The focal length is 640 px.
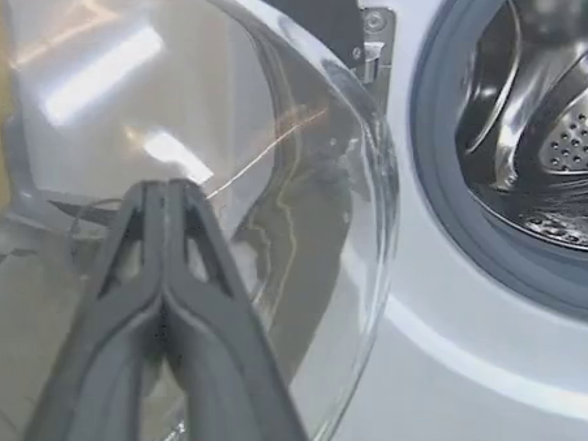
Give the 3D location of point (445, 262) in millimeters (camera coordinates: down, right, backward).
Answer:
(32, 113, -524)

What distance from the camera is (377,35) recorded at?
437 mm

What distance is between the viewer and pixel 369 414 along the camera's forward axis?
588 mm

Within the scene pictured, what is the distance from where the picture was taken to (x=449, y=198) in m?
0.496

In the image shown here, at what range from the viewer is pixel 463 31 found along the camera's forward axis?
435 millimetres

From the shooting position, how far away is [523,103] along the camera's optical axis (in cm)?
81.1

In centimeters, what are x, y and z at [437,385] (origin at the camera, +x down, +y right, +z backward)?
(13.4, 11.3, -56.0)

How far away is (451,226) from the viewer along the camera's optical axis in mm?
507

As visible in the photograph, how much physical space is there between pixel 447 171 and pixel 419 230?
52 millimetres

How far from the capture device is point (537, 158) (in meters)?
0.836

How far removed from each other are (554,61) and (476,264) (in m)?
0.374

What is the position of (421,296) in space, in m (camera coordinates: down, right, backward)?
(0.060, 0.098, -0.540)

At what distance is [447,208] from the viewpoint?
49.9 centimetres

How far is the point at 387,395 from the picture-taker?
22.59 inches
